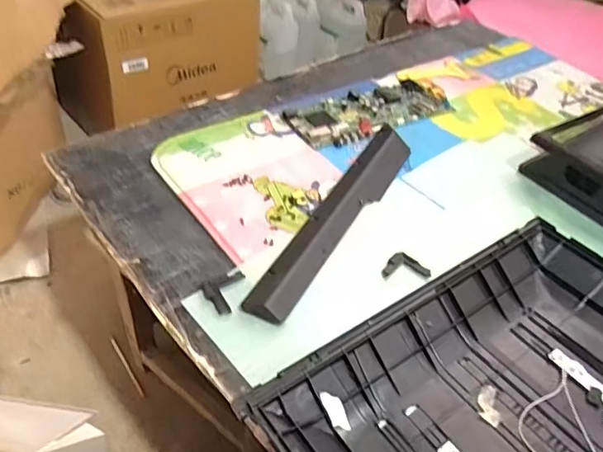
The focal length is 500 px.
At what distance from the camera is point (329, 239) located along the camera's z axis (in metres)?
0.567

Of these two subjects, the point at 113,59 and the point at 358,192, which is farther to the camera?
the point at 113,59

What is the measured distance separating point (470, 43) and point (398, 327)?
2.578ft

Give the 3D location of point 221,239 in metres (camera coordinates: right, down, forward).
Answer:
(-0.091, 0.016, 0.569)

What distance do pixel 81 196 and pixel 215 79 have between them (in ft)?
1.778

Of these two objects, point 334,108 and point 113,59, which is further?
point 113,59

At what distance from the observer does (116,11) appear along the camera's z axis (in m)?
0.851

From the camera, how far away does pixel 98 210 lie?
22.99 inches

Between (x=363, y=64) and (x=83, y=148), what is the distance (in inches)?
20.63

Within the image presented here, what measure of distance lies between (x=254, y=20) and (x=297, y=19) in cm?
27.9

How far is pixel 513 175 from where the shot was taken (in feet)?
2.330

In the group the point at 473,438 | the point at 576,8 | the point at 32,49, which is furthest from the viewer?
the point at 576,8

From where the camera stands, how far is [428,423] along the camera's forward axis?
42.9 centimetres

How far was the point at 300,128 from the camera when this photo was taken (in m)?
0.724

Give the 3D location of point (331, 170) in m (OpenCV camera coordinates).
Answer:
(0.041, -0.076, 0.677)

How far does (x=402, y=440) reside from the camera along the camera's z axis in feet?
1.374

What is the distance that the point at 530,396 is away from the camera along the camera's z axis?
45.7 cm

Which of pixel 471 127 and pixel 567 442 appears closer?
pixel 567 442

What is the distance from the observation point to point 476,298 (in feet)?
1.700

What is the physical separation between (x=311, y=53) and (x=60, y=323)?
925 millimetres

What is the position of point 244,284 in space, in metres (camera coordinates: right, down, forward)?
(-0.060, 0.062, 0.521)

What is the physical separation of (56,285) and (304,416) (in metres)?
0.607

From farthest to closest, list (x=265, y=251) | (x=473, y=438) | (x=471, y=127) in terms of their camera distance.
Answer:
(x=471, y=127) > (x=265, y=251) > (x=473, y=438)
